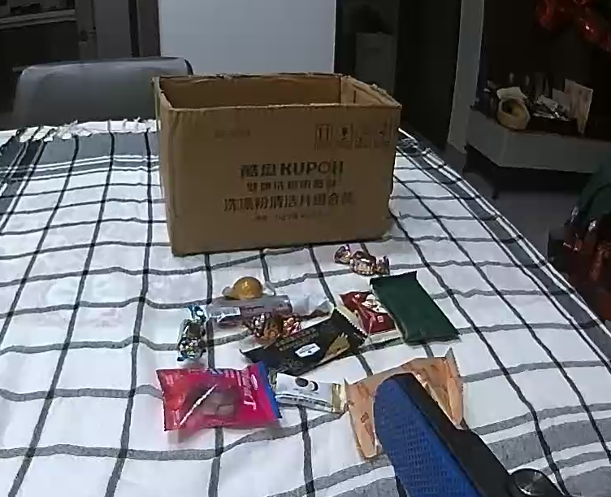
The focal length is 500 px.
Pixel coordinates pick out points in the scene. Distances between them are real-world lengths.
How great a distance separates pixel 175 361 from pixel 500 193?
2.55 meters

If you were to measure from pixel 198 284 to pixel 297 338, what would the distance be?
11.7cm

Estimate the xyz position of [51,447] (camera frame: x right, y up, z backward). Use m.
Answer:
(-0.156, -0.132, -0.273)

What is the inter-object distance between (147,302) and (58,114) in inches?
24.91

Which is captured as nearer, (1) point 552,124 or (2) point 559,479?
(2) point 559,479

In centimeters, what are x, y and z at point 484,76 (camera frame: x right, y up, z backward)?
(105.6, 92.7, -258.1)

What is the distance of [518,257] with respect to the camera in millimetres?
550

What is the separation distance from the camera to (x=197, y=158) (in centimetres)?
43.4

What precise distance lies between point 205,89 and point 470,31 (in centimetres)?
257.1

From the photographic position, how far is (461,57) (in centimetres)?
276.4

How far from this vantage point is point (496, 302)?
0.47 metres

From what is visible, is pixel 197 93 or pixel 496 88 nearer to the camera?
pixel 197 93

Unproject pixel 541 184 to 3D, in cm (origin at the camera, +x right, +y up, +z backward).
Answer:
(139.8, 34.7, -266.6)

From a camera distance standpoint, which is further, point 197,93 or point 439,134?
point 439,134

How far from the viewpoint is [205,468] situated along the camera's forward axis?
0.935ft

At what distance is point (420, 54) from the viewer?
3.30 meters

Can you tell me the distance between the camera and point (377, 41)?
11.647 ft

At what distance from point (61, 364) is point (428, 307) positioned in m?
0.31

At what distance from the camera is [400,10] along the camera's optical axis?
3475 mm

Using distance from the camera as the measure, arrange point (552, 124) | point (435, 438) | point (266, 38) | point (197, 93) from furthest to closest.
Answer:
point (552, 124)
point (266, 38)
point (197, 93)
point (435, 438)

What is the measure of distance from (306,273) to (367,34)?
3472 mm

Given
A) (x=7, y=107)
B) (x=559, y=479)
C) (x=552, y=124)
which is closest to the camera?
(x=559, y=479)

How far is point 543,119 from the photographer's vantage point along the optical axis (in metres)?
2.38
